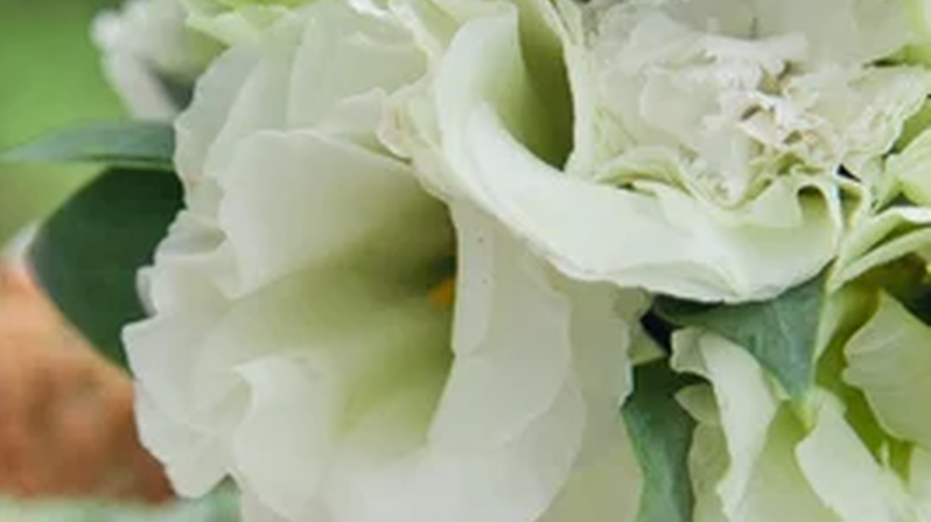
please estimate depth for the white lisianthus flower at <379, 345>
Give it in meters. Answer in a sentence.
The white lisianthus flower at <379, 345> sits 0.414 meters from the camera.
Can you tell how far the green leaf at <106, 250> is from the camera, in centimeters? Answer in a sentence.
The range from the camera to the green leaf at <106, 250> is 47.1 centimeters.
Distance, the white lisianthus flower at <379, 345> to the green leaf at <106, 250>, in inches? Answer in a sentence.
A string stretched from the white lisianthus flower at <379, 345> to the green leaf at <106, 250> would measure 2.6 inches.
